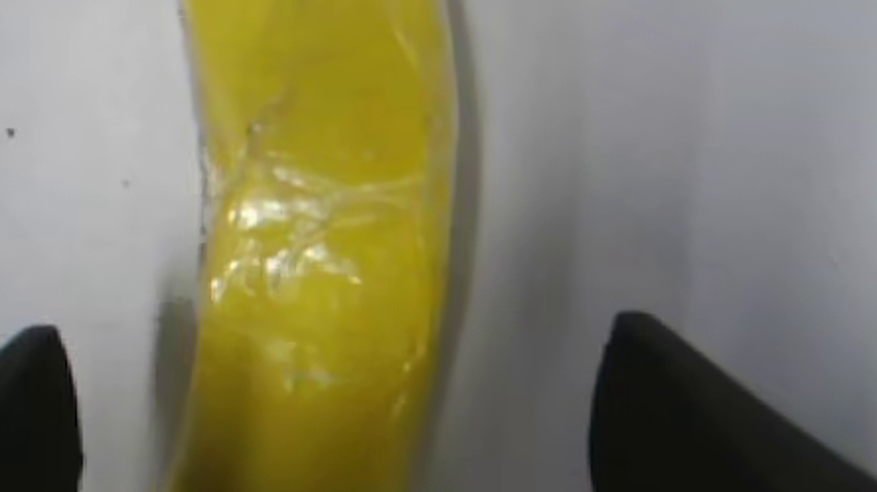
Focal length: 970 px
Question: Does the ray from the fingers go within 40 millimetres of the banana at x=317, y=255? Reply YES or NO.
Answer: YES

